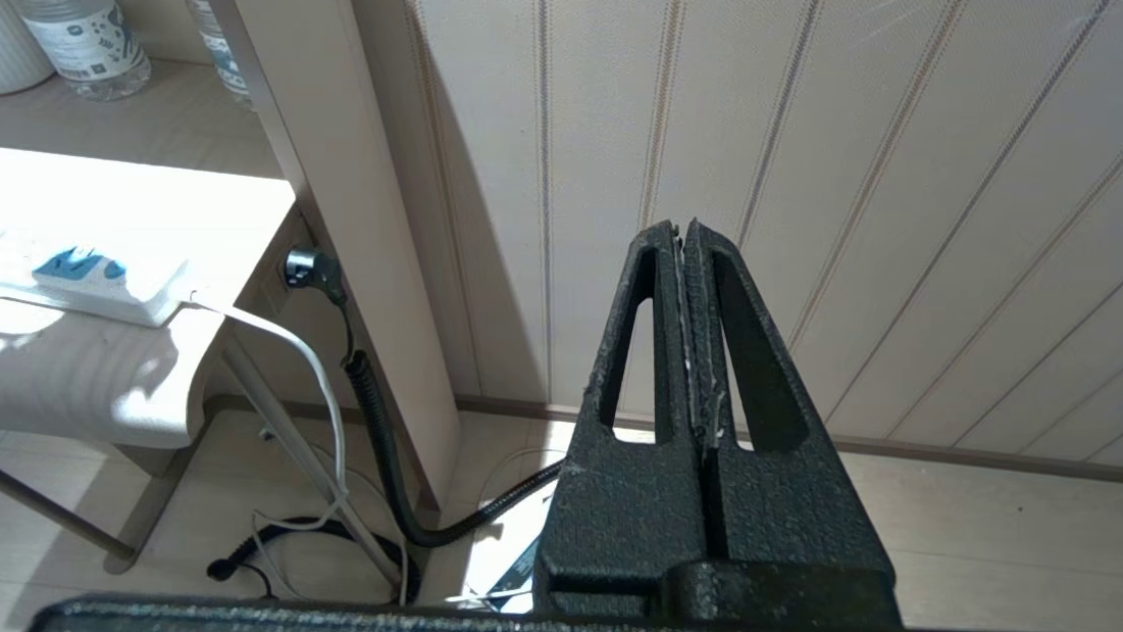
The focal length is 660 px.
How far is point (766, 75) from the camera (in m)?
0.653
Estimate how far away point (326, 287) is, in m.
0.629
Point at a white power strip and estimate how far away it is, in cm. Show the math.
Pixel: (28, 266)
Edges: (64, 308), (77, 242)
Span in the image = √((77 - 64)² + (308 - 242)²) = 67 px
Real span ≈ 5.2 cm
Depth = focal length × real span / span in the image = 660 × 5.2 / 67 = 51.2 cm
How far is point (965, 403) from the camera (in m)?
1.033
